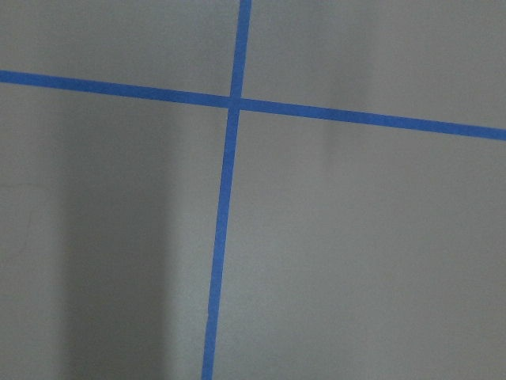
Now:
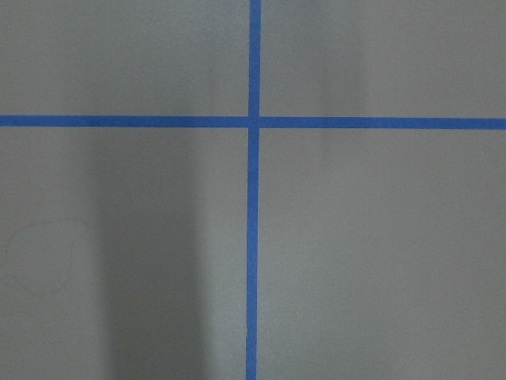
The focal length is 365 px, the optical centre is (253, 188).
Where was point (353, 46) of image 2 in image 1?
[342, 36]
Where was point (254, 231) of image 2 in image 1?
[224, 215]
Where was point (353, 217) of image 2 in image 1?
[326, 210]
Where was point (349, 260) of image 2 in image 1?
[318, 252]
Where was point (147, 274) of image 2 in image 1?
[109, 249]
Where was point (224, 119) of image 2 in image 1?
[204, 96]
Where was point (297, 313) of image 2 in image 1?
[260, 302]
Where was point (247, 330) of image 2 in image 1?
[208, 315]
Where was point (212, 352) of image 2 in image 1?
[170, 335]
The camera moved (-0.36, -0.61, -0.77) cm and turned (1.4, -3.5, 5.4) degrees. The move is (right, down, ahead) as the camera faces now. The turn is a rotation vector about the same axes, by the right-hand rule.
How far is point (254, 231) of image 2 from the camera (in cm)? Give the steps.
In image 1: (224, 215)
Lens distortion: small
Corrected for the turn = (224, 215) rotated by (-1.4, 3.5, -5.4) degrees = (249, 225)
Parallax in y = 225 - 231 = -6 px, too small to triangulate
Depth: about 33.8 cm
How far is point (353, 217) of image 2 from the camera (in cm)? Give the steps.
In image 1: (326, 210)
Lens distortion: small
Corrected for the turn = (326, 210) rotated by (-1.4, 3.5, -5.4) degrees = (352, 211)
Parallax in y = 211 - 217 = -6 px, too small to triangulate
Depth: about 33.7 cm
